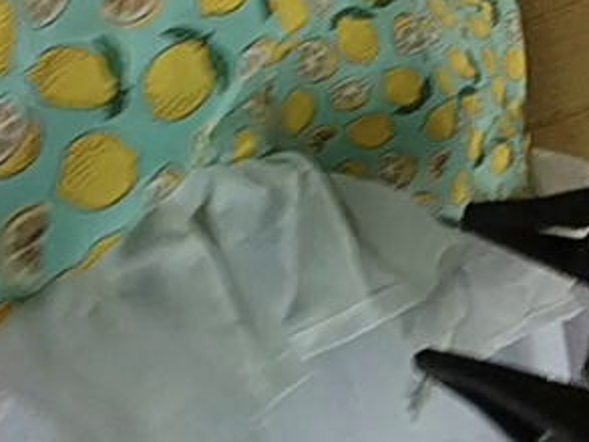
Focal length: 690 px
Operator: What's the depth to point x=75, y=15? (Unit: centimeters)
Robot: Approximately 16.7 cm.
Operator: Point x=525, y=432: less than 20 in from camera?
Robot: yes
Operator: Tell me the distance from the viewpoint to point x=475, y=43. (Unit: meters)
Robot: Close to 0.391 m.
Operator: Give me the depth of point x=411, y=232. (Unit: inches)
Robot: About 11.4 in from the camera.
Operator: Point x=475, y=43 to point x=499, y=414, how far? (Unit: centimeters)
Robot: Around 22.4 cm.
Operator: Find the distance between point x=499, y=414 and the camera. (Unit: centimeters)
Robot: It's about 27.0 cm away.
